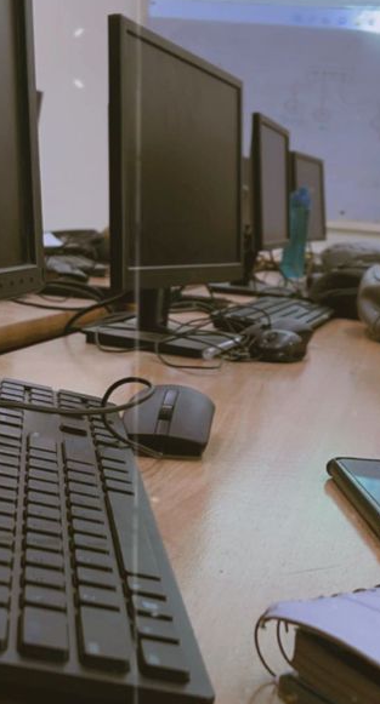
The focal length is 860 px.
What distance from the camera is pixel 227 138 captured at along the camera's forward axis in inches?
58.5

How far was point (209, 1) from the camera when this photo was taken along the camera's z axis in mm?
3435

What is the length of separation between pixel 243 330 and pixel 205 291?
1.99ft

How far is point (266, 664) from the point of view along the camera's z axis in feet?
1.37

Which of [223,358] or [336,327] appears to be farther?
[336,327]

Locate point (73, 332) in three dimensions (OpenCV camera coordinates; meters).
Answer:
(-0.18, -0.03, 1.30)

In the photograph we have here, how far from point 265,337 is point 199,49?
8.35ft

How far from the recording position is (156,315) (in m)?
1.31

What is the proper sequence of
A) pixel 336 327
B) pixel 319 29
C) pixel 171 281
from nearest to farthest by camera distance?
pixel 171 281 < pixel 336 327 < pixel 319 29

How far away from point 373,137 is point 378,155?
8 cm

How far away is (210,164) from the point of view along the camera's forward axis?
139 centimetres

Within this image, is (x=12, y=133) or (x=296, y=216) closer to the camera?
(x=12, y=133)

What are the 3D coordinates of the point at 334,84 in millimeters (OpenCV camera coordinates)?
(593, -1103, 3477)

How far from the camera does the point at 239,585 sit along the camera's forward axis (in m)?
0.51

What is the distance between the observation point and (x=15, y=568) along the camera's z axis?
40 cm

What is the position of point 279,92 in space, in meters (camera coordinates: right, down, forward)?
(0.37, -1.08, 3.53)

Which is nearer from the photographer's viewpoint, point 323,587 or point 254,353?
point 323,587

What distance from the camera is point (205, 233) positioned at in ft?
4.44

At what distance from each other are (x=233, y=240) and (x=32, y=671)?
120 centimetres

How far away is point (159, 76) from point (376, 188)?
253 centimetres

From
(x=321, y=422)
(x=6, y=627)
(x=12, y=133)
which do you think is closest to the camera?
(x=6, y=627)

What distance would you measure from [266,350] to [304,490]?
593 millimetres

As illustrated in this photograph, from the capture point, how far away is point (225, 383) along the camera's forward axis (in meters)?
1.08
